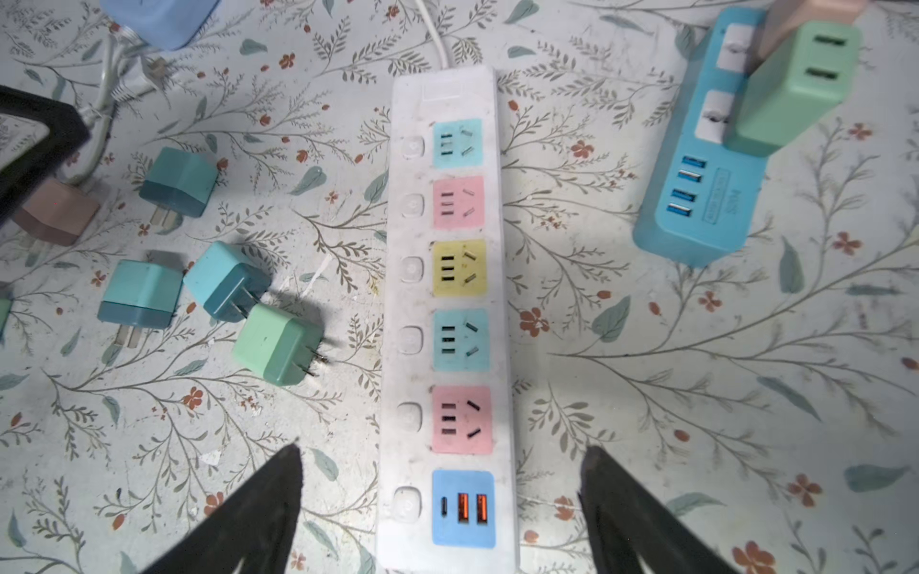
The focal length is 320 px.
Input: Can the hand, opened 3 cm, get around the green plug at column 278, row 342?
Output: No.
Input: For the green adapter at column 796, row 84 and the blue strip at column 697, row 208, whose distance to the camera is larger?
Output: It would be the blue strip.
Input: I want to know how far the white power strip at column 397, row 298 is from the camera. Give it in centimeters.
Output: The depth is 20.5 cm.
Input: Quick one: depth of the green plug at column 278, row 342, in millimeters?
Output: It's 215 mm away.
